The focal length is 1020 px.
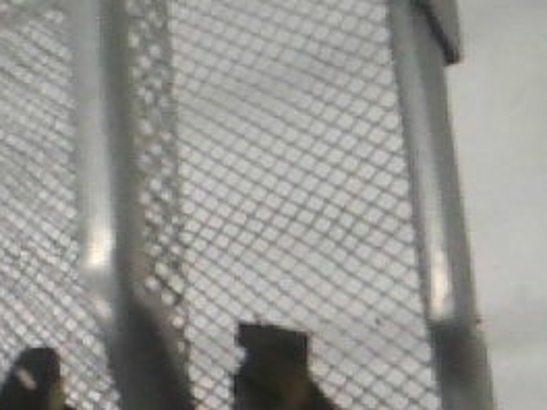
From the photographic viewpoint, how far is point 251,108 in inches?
9.69

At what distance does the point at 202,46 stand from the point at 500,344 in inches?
3.99

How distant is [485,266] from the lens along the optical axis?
0.699ft

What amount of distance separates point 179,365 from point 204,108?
0.543 ft

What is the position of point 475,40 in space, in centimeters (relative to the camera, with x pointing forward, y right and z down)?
(21.7, 4.1, -3.4)

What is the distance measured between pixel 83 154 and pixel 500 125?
13.8cm

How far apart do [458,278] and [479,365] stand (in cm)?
1.2

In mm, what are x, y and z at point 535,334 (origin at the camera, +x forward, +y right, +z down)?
(206, 49, 24)

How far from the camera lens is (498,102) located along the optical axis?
213 millimetres

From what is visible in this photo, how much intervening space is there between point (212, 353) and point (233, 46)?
2.94 inches

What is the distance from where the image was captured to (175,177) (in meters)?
0.101

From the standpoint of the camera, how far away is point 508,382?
20.9 centimetres

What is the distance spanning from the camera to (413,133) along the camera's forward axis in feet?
0.461

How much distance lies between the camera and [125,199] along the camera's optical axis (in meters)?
0.089

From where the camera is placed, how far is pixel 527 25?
211 mm

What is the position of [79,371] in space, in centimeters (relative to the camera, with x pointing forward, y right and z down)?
(26.7, -5.1, 4.4)

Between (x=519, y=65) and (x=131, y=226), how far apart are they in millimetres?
140

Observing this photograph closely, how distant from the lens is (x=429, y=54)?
14.0 centimetres
